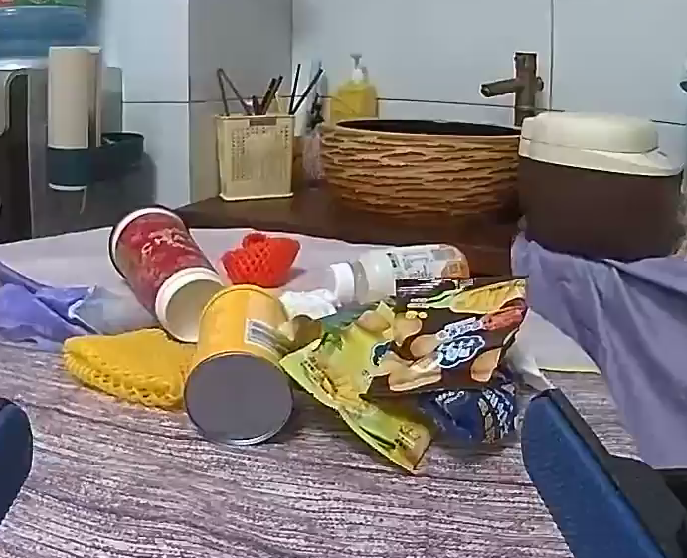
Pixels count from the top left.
Q1. Taking 40 cm as the threshold, is the spot at x=230, y=273 beyond it from the camera?
A1. yes

Q2. Depth reading at the spot at x=82, y=373?
A2. Somewhere near 41.4 cm.

Q3. Estimate how far from the lens the spot at x=637, y=223 is.
A3. I'd estimate 74.2 cm.

Q4. Camera-wise, the spot at x=271, y=281 or the spot at x=167, y=526, which is closer?
A4. The spot at x=167, y=526 is in front.

Q5. What's the range from the camera to the spot at x=246, y=137?
A5. 107.4 cm from the camera.

Q6. Could you work out the distance between the spot at x=230, y=273 and the spot at x=271, y=281?
A6. I get 4.7 cm.

